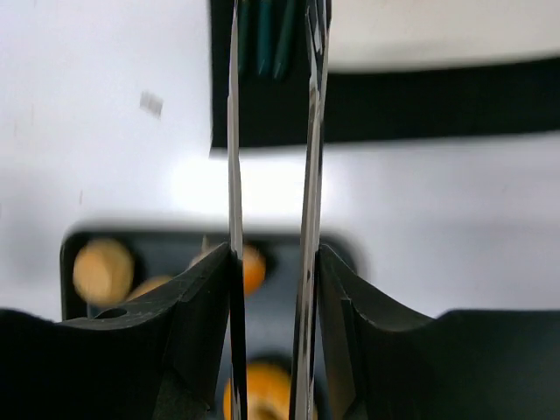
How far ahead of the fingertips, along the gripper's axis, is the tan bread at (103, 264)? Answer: Something like 10.4 cm.
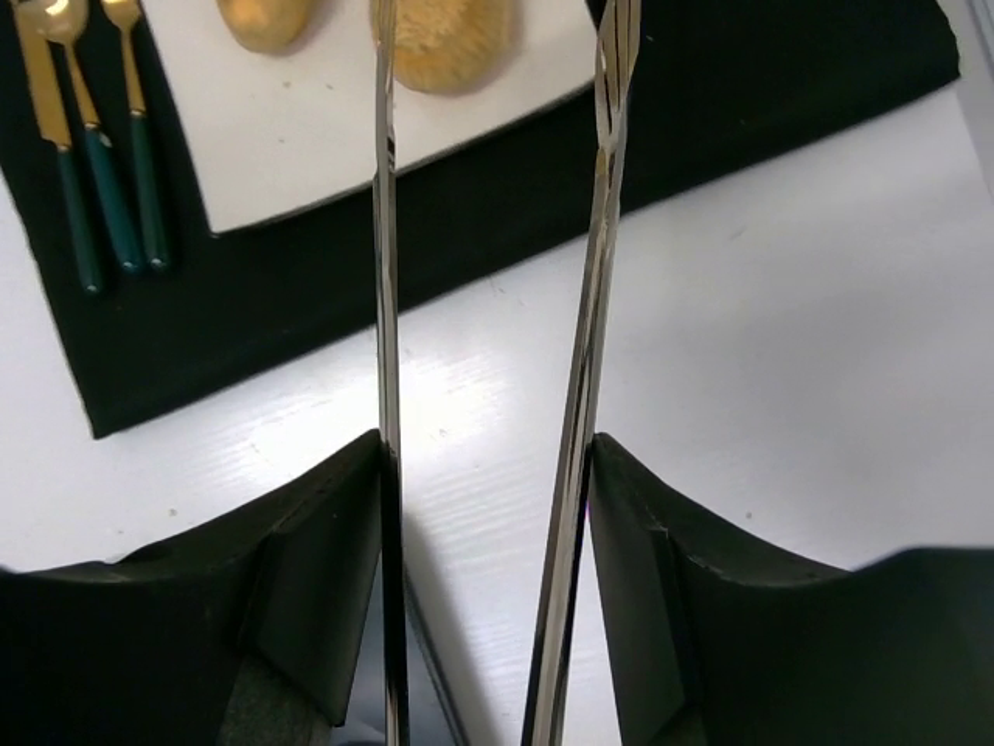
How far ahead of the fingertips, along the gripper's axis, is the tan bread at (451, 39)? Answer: Something like 19.4 cm.
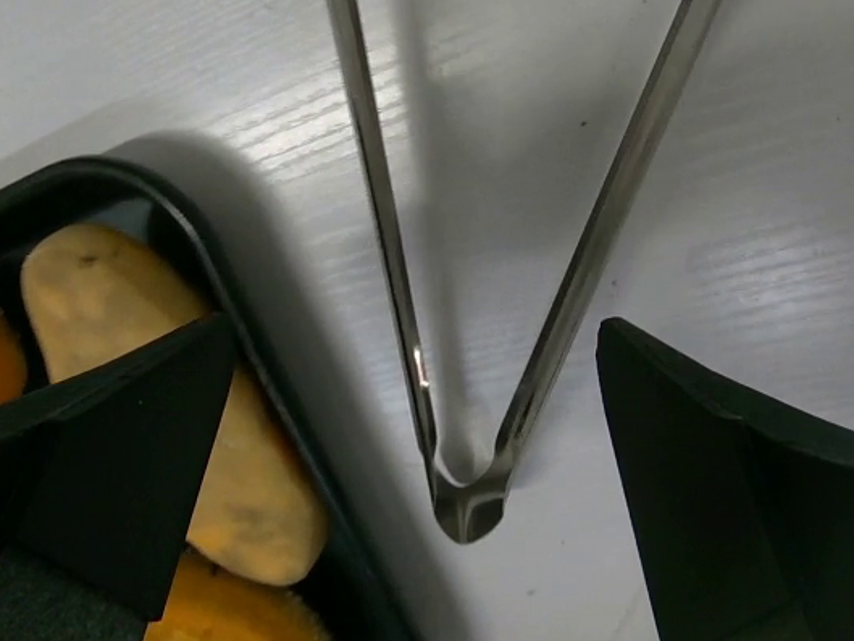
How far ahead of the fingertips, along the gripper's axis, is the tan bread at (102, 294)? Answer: Something like 1.7 cm.
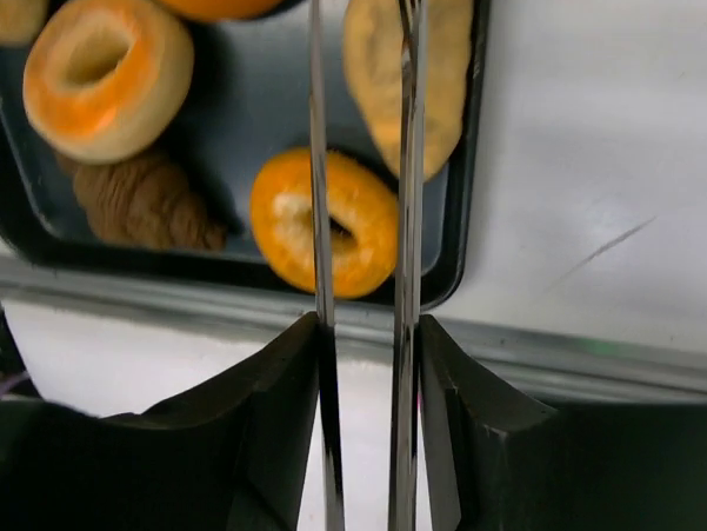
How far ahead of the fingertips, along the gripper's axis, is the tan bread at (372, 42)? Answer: Something like 13.3 cm.
